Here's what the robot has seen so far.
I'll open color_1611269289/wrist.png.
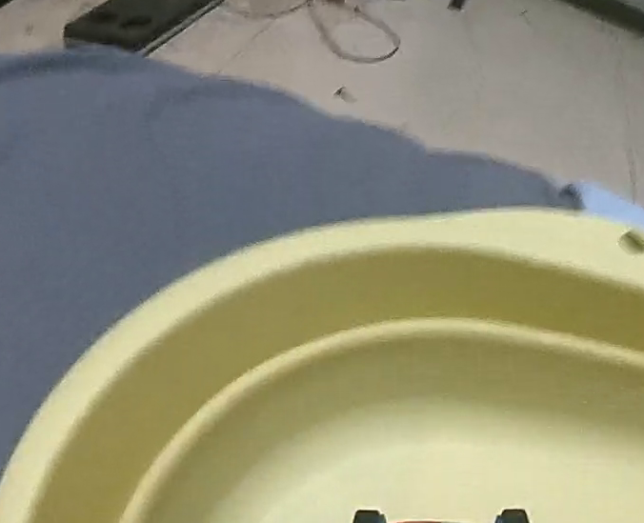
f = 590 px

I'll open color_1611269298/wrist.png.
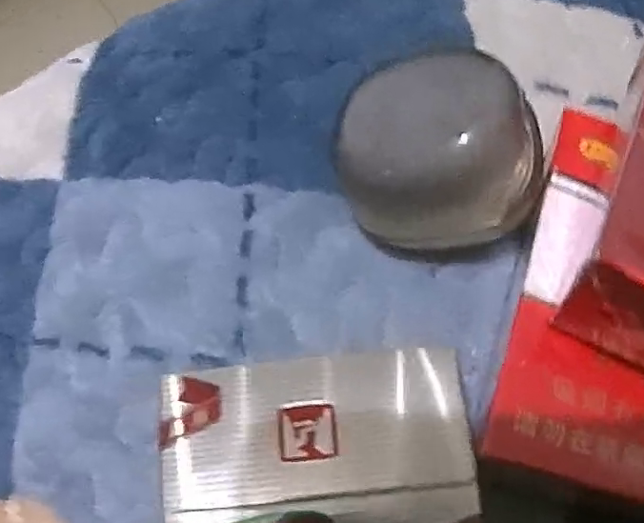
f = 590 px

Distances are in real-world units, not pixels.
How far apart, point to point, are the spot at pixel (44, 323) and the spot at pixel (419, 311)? Best guess: 10.3 cm.
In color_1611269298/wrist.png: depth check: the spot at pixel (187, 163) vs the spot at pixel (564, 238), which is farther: Looks like the spot at pixel (187, 163).
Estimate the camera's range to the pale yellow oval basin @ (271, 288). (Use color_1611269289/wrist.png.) Estimated at 12.2 cm.
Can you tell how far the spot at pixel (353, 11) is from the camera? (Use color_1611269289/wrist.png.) About 127.7 cm from the camera.
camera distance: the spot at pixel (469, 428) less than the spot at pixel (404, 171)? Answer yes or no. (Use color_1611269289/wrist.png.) yes
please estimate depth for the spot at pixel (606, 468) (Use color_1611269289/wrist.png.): It's roughly 13.4 cm from the lens.
